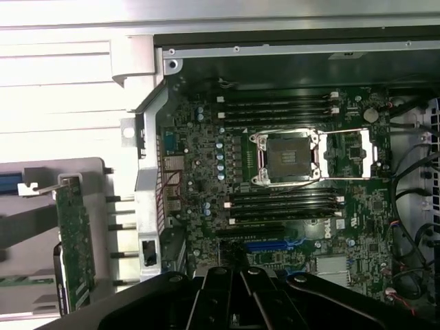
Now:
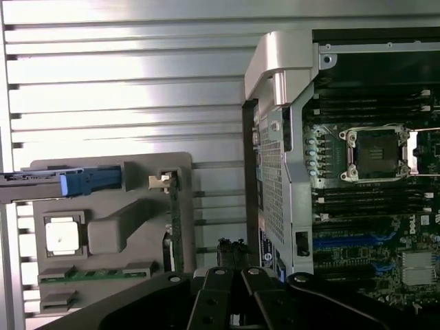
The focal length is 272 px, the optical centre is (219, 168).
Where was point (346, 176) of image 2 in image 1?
[257, 180]
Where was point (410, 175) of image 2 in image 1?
[322, 179]
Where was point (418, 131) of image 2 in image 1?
[327, 134]
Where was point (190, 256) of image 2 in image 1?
[103, 262]
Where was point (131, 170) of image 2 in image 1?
[36, 176]
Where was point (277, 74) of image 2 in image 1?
[124, 81]
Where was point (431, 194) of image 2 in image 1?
[342, 198]
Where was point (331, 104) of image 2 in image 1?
[239, 107]
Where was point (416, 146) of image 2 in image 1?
[326, 149]
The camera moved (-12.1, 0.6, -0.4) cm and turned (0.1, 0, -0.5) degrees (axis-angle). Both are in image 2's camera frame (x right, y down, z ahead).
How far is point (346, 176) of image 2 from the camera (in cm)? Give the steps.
Same point in image 1: (257, 180)
Lens distortion: small
Corrected for the turn = (257, 180) rotated by (-0.1, 0, 0.5) degrees = (257, 181)
Parallax in x = 257 - 346 = -89 px
Pixels from centre = 257 - 219 = 38 px
Depth = (focal length × move right - pixels from centre × move ahead) / parallax = (272 × (-12.1) - 38 × (-0.4)) / (-89) = (-3291.2 - (-15.2)) / (-89) = -3276 / (-89) = 36.8 cm
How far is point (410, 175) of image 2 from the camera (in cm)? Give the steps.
Same point in image 1: (322, 179)
Lens distortion: small
Corrected for the turn = (322, 179) rotated by (-0.1, 0, 0.5) degrees = (322, 180)
Parallax in x = 322 - 410 = -88 px
Pixels from centre = 322 - 219 = 103 px
Depth = (focal length × move right - pixels from centre × move ahead) / parallax = (272 × (-12.1) - 103 × (-0.4)) / (-88) = (-3291.2 - (-41.2)) / (-88) = -3250 / (-88) = 36.9 cm
